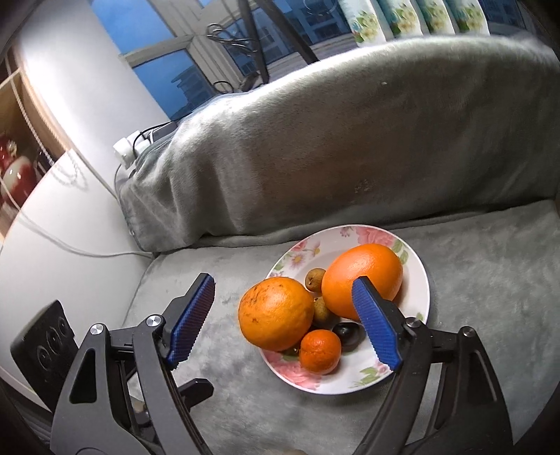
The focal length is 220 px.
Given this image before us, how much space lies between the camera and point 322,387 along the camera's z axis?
0.136 metres

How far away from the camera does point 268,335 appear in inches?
6.07

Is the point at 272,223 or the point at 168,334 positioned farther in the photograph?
the point at 272,223

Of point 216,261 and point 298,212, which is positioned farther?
point 216,261

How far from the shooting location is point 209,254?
0.386 meters

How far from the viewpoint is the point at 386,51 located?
11.6cm

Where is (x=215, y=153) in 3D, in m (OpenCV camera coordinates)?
(-0.077, -0.080, 0.237)

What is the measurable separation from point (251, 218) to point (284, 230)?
51 mm

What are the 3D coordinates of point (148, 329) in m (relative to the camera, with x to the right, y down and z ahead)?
(-0.050, 0.041, 0.062)

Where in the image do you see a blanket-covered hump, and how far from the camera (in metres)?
(333, 140), 0.184 metres

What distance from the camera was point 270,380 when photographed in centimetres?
18.1

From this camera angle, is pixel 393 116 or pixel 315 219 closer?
pixel 393 116

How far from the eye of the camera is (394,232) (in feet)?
0.768

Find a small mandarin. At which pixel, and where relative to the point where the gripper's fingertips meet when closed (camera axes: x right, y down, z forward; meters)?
[320,350], offset (0.029, 0.063, 0.014)

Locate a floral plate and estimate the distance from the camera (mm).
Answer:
[418, 305], 144 mm

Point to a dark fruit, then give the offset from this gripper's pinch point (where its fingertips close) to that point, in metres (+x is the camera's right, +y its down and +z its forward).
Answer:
(347,334), offset (0.056, 0.063, 0.034)

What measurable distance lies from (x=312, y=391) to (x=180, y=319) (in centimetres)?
13.5

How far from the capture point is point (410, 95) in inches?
5.07

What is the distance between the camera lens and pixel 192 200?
0.300 meters

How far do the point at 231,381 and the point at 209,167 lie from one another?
10.55 inches

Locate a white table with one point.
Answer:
(53, 228)

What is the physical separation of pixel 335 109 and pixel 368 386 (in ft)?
0.738
